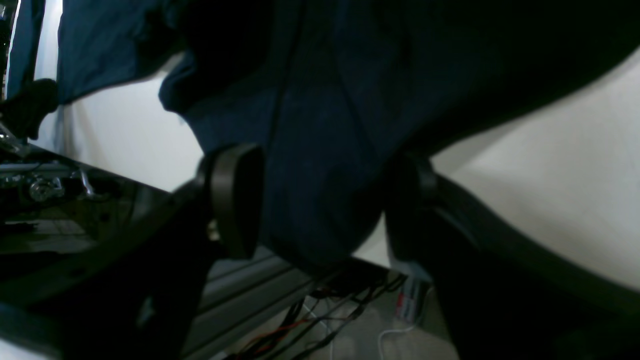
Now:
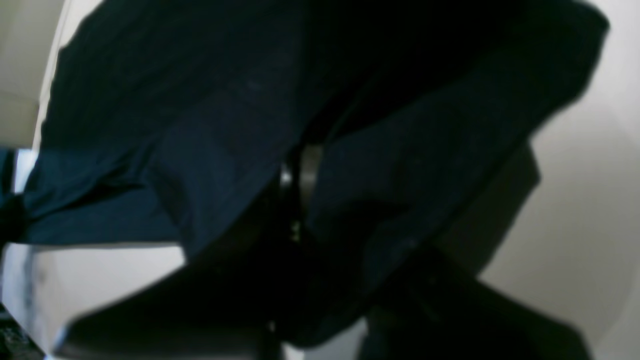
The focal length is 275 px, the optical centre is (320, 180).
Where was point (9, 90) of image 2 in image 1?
out of view
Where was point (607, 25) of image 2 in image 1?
out of view
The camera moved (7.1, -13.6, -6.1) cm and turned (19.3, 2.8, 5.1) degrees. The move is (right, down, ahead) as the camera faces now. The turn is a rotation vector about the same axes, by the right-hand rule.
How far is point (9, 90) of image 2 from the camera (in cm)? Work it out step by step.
In image 1: out of view, so can't triangulate
Depth ≈ 48.6 cm
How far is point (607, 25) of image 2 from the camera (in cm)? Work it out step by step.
In image 1: out of view, so can't triangulate
Depth ≈ 9.5 cm
